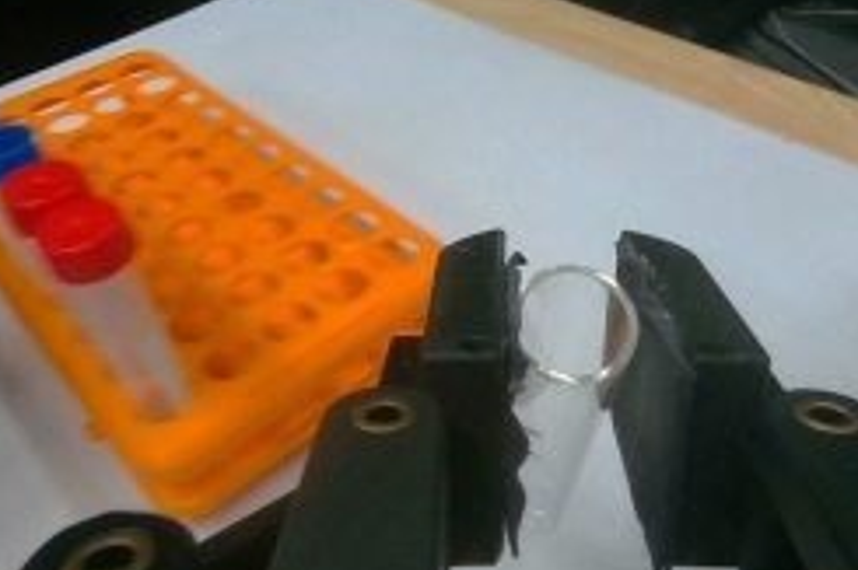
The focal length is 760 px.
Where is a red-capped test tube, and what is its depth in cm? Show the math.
Pixel: (85, 243)
Edges: (83, 326), (146, 296)
Apparent size = √((146 - 83)² + (326 - 296)²) = 70 px
Physical size ≈ 1.7 cm
Distance = focal length · physical size / apparent size = 760 · 1.7 / 70 = 18.5 cm
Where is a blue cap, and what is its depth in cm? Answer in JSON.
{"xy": [5, 148], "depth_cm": 19.9}
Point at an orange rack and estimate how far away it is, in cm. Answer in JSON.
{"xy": [281, 267], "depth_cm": 27.0}
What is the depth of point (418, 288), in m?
0.261
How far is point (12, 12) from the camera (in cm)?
95.0
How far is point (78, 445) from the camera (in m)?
0.274
